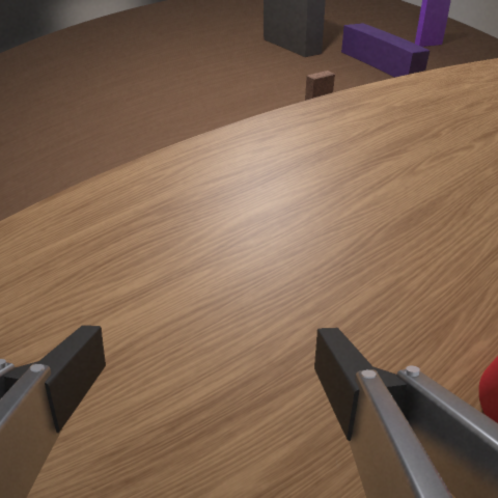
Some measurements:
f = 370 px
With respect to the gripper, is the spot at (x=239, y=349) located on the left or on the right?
right

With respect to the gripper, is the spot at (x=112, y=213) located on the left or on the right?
left

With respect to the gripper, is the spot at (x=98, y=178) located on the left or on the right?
left

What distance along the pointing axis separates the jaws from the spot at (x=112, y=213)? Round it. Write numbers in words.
six inches

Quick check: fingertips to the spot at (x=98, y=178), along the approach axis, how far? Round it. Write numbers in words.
seven inches

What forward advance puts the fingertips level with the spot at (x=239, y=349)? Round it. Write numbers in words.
two inches

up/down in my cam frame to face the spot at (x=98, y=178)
up

